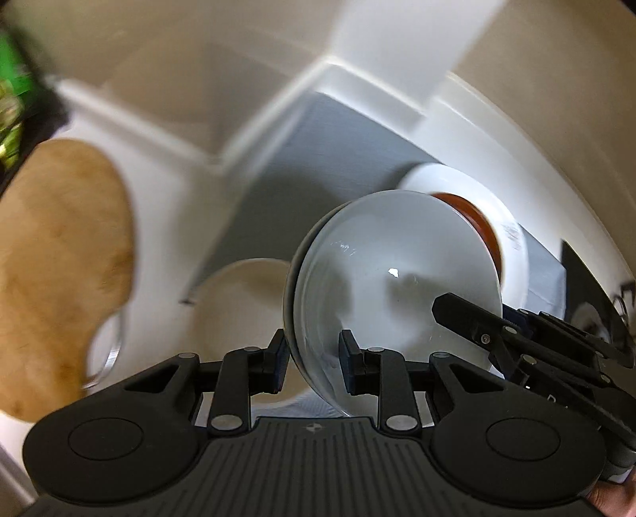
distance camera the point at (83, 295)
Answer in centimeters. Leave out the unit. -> 21.8
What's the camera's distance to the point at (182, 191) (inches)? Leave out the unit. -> 10.7
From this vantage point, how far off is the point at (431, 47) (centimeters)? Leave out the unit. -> 24.4
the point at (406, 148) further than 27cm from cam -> yes
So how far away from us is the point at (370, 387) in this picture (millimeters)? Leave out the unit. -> 101
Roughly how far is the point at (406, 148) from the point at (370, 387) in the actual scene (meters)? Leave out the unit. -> 0.324
